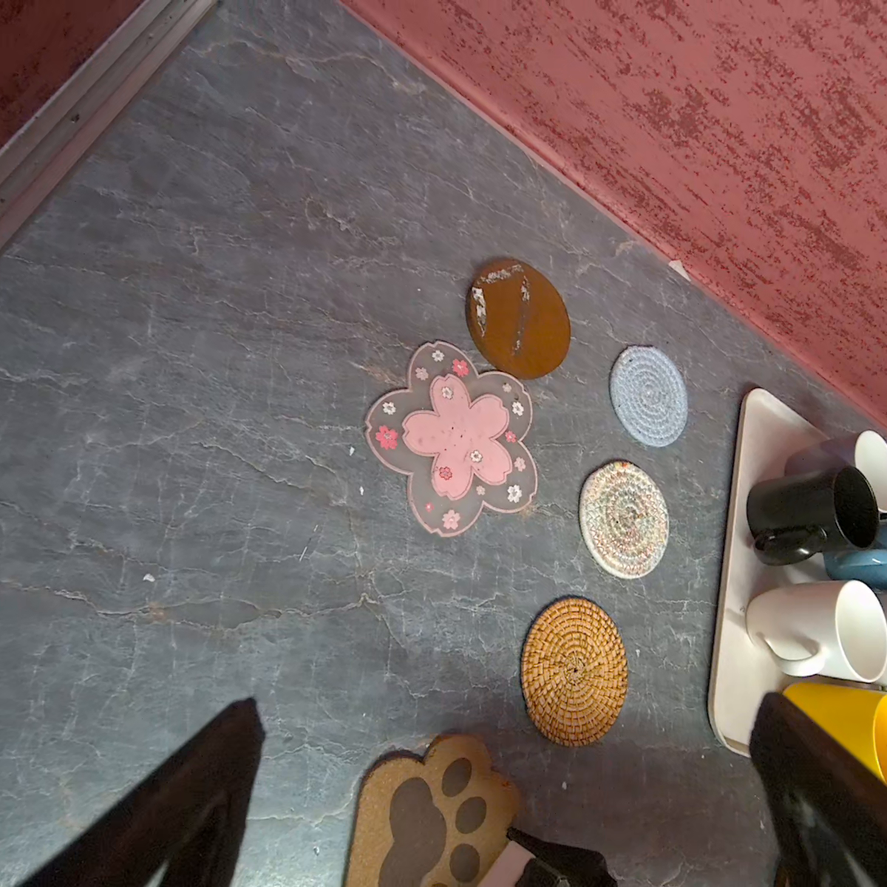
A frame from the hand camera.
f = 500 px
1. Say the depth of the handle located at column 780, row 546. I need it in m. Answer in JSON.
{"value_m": 0.527}
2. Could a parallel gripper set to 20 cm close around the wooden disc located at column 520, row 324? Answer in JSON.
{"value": true}
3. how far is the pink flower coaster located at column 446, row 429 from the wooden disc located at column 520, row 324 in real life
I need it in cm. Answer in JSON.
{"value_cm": 12.4}
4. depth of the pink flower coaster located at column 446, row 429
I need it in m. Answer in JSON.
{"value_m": 0.419}
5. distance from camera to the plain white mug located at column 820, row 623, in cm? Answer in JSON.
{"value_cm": 44.9}
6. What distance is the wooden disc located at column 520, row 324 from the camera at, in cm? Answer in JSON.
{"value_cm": 47.0}
